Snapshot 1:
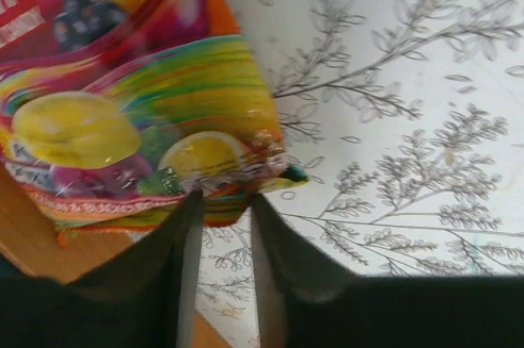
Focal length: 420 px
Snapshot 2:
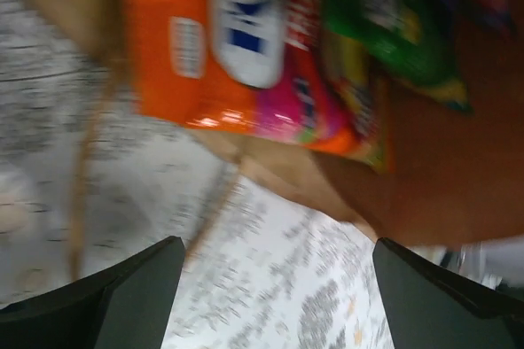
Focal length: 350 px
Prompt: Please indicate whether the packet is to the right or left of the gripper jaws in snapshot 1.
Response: Left

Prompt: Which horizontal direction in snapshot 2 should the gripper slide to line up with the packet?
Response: Right

